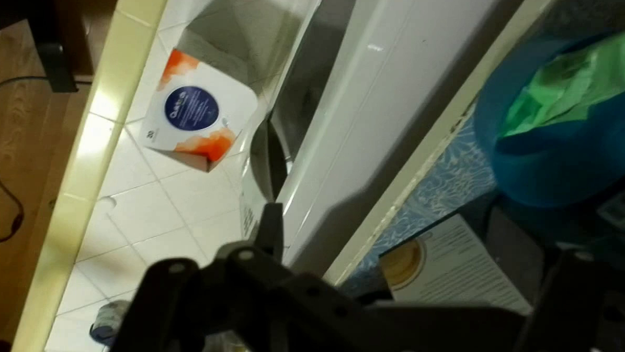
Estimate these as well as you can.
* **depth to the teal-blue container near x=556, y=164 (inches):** 10.3
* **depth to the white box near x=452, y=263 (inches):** 11.0
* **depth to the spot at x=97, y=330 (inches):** 29.3
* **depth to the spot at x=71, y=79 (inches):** 49.9
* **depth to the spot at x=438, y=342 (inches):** 3.3
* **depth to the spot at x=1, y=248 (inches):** 65.8
